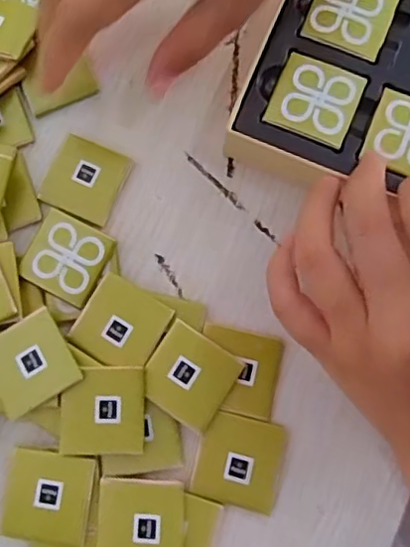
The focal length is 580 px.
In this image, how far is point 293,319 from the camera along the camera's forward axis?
235 mm

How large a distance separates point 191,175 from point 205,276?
0.050 m

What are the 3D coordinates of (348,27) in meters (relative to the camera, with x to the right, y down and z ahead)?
(0.064, -0.111, 0.253)

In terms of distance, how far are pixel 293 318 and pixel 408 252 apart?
0.053 metres

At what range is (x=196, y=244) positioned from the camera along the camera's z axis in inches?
10.89

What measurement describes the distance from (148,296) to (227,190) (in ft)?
0.211

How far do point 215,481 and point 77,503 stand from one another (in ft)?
0.196

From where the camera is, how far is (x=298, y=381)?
0.861 ft

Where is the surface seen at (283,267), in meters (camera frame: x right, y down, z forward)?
(0.031, -0.004, 0.239)

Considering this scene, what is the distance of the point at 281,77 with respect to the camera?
0.824 feet

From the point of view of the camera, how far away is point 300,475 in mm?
261

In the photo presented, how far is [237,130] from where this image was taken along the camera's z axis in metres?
0.247

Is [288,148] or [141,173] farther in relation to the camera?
[141,173]

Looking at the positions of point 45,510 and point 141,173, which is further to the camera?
point 141,173

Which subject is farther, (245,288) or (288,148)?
(245,288)

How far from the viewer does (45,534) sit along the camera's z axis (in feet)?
0.822

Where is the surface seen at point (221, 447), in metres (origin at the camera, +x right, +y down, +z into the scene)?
(0.006, 0.074, 0.260)

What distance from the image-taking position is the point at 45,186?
0.274 m

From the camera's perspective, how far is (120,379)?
0.839 feet

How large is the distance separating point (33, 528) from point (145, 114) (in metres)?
0.194

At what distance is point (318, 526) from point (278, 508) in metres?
0.018
